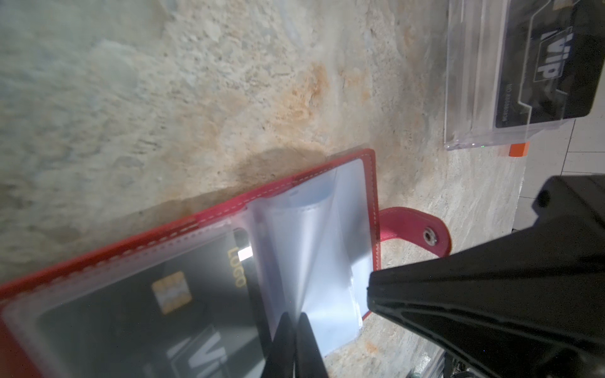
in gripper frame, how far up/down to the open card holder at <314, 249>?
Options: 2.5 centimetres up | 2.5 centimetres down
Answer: 2.5 centimetres up
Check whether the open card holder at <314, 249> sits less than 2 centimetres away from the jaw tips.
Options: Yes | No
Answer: No
